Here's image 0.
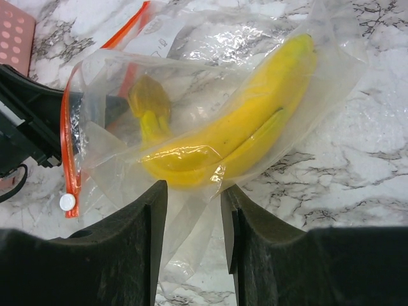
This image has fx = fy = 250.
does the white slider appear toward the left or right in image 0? Left.
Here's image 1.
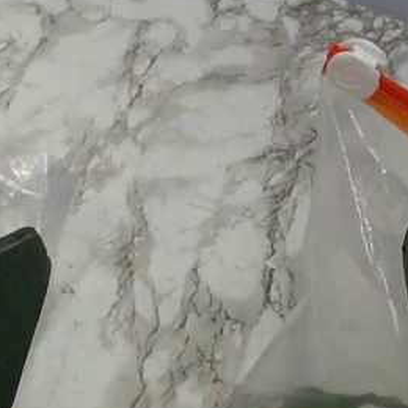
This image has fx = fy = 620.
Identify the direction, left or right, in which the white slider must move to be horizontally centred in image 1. Left.
